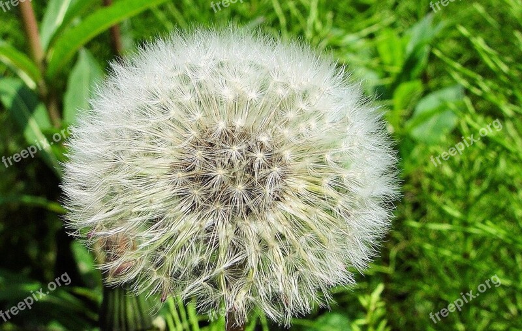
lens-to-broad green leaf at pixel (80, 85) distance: 0.16m
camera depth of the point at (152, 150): 0.12m
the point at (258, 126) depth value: 0.12m
